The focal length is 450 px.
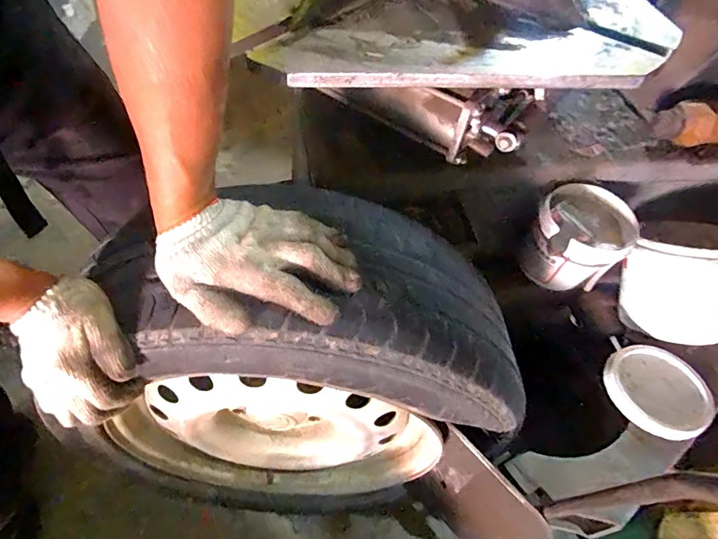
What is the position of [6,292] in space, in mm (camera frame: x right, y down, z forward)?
(-291, 19, 338)

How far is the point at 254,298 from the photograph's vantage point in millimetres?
372

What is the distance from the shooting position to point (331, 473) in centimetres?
75.8

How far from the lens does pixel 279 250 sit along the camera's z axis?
366 mm

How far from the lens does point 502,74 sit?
1.496 ft

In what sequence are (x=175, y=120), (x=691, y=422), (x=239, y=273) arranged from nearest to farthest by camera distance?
(x=175, y=120), (x=239, y=273), (x=691, y=422)

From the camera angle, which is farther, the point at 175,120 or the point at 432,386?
the point at 432,386

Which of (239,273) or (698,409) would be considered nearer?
(239,273)

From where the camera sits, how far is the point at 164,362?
382 millimetres

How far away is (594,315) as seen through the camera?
0.80 metres

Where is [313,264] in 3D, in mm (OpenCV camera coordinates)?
(-39, -4, 367)

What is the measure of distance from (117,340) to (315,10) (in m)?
0.39

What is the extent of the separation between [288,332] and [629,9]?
0.55 metres

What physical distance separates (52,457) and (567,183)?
1.03 meters

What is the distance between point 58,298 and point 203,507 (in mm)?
679

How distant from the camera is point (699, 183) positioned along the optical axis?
2.612 feet

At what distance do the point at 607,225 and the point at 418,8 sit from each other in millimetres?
412

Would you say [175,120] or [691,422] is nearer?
[175,120]

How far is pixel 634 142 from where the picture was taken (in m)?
0.75

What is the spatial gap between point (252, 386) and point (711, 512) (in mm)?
668

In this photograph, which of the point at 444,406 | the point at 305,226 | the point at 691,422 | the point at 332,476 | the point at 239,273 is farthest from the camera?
the point at 332,476

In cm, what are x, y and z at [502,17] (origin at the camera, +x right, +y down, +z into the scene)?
(15.2, -27.3, 50.8)

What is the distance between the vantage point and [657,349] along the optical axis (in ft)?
2.39
